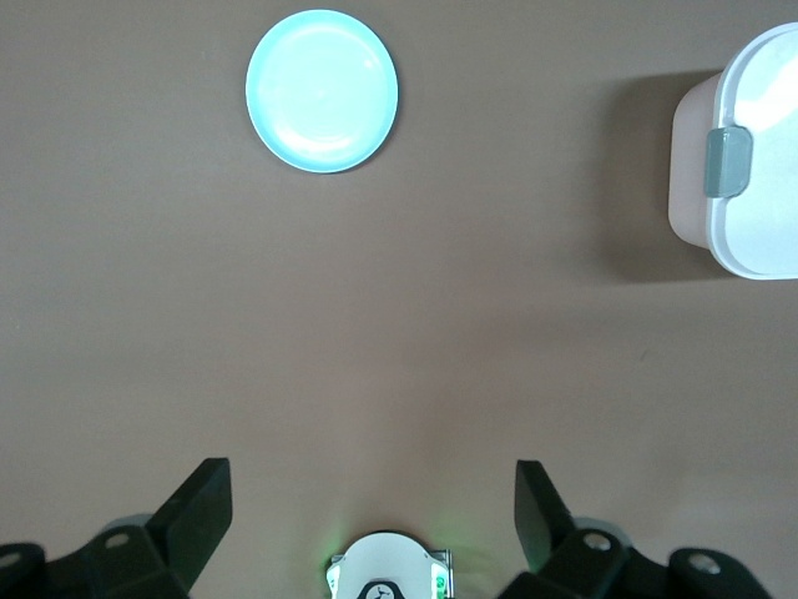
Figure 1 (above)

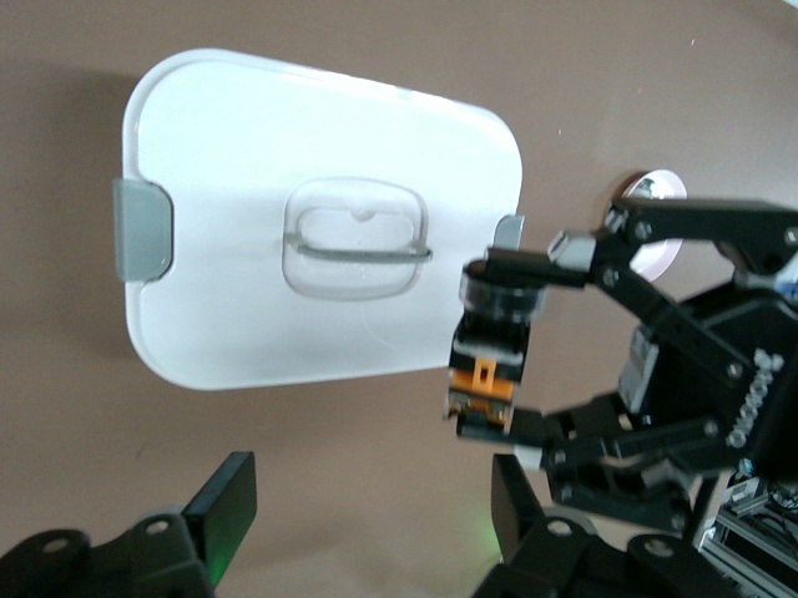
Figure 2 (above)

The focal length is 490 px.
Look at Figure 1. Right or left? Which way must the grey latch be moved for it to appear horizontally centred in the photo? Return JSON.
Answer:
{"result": "left"}
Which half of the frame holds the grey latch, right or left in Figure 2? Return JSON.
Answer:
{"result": "left"}
